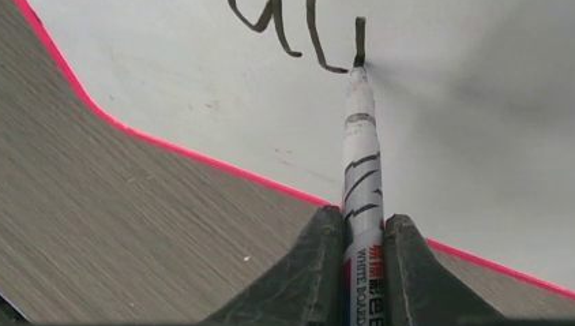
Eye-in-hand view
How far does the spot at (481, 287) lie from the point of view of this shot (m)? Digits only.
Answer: 0.277
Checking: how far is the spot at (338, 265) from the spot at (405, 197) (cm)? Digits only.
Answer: 13.4
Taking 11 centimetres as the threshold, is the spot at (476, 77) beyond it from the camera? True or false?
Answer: true
